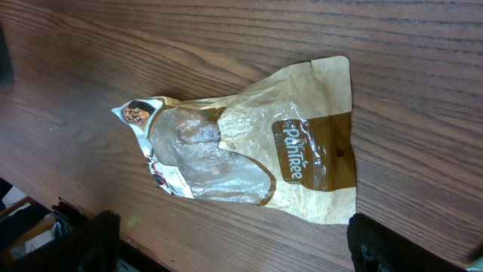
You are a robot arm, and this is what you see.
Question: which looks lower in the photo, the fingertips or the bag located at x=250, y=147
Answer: The fingertips are lower in the photo.

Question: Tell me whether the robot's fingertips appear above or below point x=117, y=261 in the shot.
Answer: The robot's fingertips appear above point x=117, y=261 in the shot.

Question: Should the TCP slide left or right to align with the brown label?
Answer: Going by the photo, right.

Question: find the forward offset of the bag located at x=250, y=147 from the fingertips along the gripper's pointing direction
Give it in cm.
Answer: Looks like 11.9 centimeters.

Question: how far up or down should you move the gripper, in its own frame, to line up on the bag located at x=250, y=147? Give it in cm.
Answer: Move the gripper 2.8 centimeters down.

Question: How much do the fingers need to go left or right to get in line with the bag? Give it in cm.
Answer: 0.9 centimeters to the right or so.

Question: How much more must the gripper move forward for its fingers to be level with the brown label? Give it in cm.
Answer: Roughly 10.8 centimeters ahead of the tips.

